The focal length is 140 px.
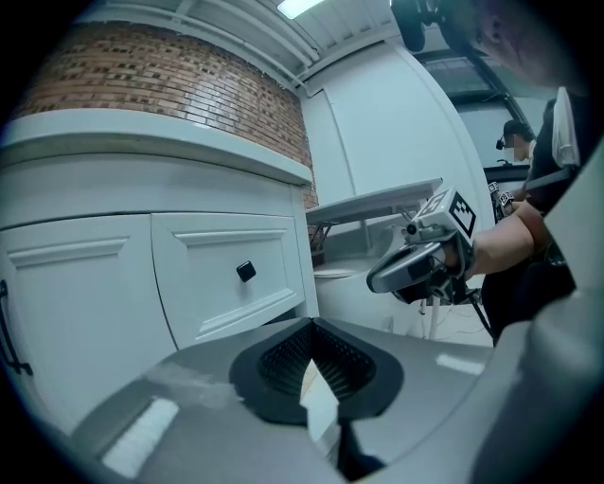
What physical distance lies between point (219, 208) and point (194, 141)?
0.117 m

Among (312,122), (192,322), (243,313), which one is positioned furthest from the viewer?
(312,122)

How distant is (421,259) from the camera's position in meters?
0.155

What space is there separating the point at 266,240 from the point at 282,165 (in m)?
0.176

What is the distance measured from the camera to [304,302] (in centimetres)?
36.7

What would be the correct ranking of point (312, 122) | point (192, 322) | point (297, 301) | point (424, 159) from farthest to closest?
point (312, 122) → point (424, 159) → point (297, 301) → point (192, 322)

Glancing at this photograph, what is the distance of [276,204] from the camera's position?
1.088 ft

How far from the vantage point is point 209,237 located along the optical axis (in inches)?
8.17

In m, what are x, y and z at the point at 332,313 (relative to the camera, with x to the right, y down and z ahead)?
(0.161, 0.379, 0.693)

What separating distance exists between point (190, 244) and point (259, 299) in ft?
0.537

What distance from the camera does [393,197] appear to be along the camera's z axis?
498 mm

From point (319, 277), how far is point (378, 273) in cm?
56.5

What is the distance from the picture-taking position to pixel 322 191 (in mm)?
1257

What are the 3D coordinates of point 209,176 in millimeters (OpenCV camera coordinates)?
(-163, -116, 215)

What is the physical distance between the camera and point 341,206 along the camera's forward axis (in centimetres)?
59.6

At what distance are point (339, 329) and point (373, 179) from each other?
3.916 feet

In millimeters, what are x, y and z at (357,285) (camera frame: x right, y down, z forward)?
(259, 204, 627)

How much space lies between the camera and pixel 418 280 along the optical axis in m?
0.155

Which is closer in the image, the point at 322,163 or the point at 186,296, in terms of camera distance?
the point at 186,296

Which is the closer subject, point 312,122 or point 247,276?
point 247,276

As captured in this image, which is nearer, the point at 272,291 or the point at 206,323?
the point at 206,323

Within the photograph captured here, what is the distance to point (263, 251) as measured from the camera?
0.952 ft

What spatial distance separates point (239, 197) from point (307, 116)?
1665mm
